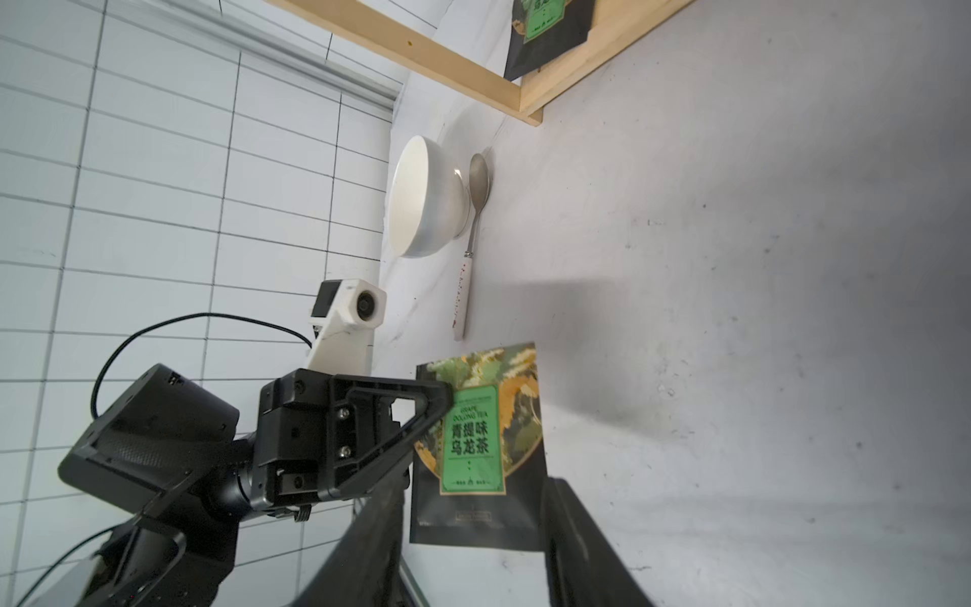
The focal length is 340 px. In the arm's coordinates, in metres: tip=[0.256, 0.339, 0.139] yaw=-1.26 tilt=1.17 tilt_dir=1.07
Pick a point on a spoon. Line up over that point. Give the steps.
Spoon: at (469, 251)
Spot straight below the gripper: (702, 462)
Error right in the image ~ -0.195 m
Error up in the image ~ 0.168 m
Image right, in the arm's axes = (cos(yaw), sin(yaw)) = (cos(-1.26), sin(-1.26)) = (0.306, -0.952)
Image up, in the arm's axes = (-sin(yaw), cos(yaw)) = (0.952, 0.306)
Move = error right * image right + error up * image up = -0.195 * (0.306, -0.952) + 0.168 * (0.952, 0.306) = (0.100, 0.237) m
Goal = tip + move = (0.256, 0.339) + (0.100, 0.237) = (0.356, 0.576) m
Length of the move = sqrt(0.100**2 + 0.237**2) = 0.257 m
Lined up before moving (within 0.02 m)? 0.257 >= 0.02, so no
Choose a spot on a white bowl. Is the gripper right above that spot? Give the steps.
White bowl: at (426, 201)
Spot straight below the gripper: (702, 462)
Error right in the image ~ -0.174 m
Error up in the image ~ 0.193 m
Image right, in the arm's axes = (cos(yaw), sin(yaw)) = (cos(-1.26), sin(-1.26)) = (0.306, -0.952)
Image up, in the arm's axes = (-sin(yaw), cos(yaw)) = (0.952, 0.306)
Move = error right * image right + error up * image up = -0.174 * (0.306, -0.952) + 0.193 * (0.952, 0.306) = (0.130, 0.225) m
Goal = tip + move = (0.256, 0.339) + (0.130, 0.225) = (0.386, 0.564) m
Length of the move = sqrt(0.130**2 + 0.225**2) = 0.260 m
Lined up (within 0.02 m)? 0.260 >= 0.02, so no
